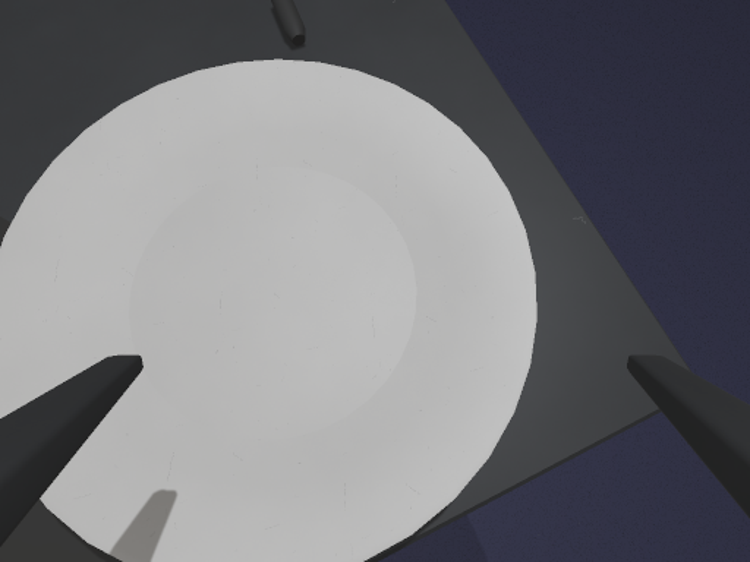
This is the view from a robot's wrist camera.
Relative to the claw's center line in the wrist camera, how far up or down is the surface at 268,72? 0.067 m up
how far up or down should you move the gripper, in its own frame, to line up on the surface at 528,401? 0.073 m down
How far do I shift left or right to line up with the plate at 270,315? 0.051 m to the left
Before approaching the surface at 260,558, how far must I move horizontally and vertically to be lined up? 0.044 m to the left, then 0.102 m down
